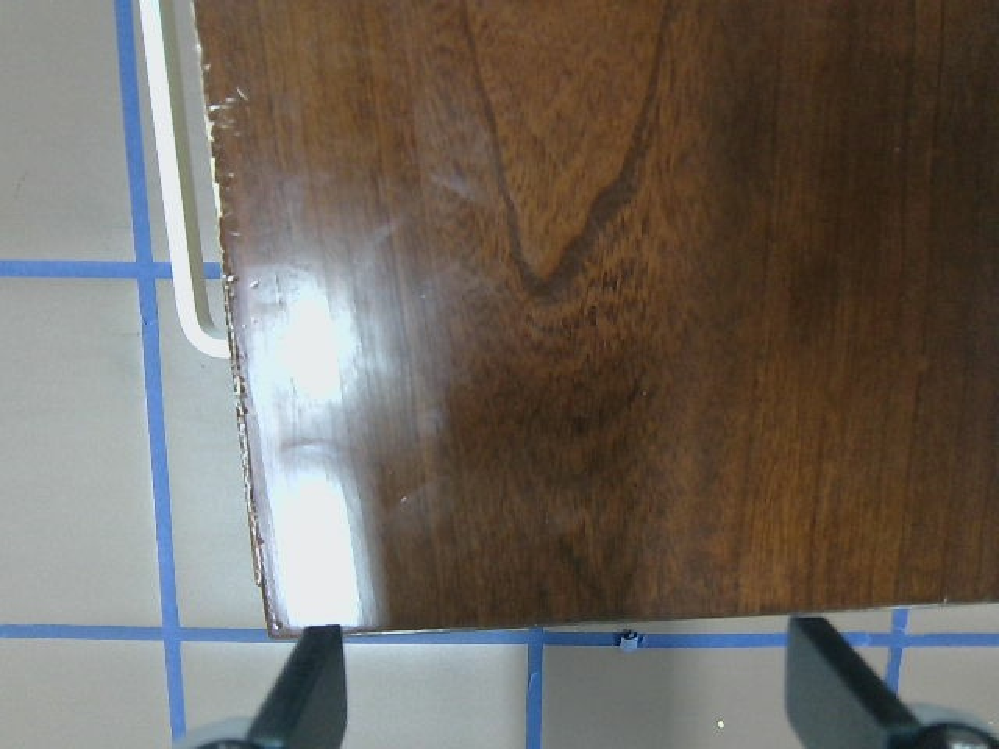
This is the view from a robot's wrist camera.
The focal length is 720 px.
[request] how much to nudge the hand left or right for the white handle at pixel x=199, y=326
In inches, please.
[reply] 5 in to the left, more or less.
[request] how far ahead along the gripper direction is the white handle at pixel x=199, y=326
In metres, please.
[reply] 0.13 m.
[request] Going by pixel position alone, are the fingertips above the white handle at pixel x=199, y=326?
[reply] No.
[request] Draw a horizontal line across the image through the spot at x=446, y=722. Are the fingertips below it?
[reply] No.
